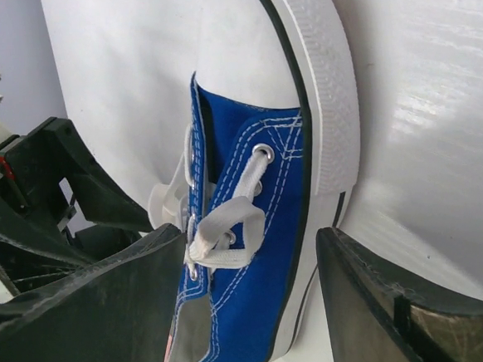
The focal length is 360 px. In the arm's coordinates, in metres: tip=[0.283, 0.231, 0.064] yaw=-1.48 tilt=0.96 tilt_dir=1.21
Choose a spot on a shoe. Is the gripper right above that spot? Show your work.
Shoe: at (263, 197)
Going straight down, the gripper lands at: (315, 201)
Gap right in the image: about -0.018 m
Gap up in the image: about 0.000 m
Image right, in the arm's axes = (cos(yaw), sin(yaw)) = (cos(-1.48), sin(-1.48)) = (0.091, -0.996)
Image up, in the arm's axes = (-sin(yaw), cos(yaw)) = (0.996, 0.091)
Move = gap right * image right + gap up * image up = -0.018 * (0.091, -0.996) + 0.000 * (0.996, 0.091) = (-0.002, 0.018) m
New position = tip + move = (0.283, 0.231) + (-0.002, 0.018) = (0.281, 0.249) m
Distance to move = sqrt((-0.002)^2 + 0.018^2) = 0.018 m
Lined up (within 0.02 m)? 0.018 < 0.02, so yes
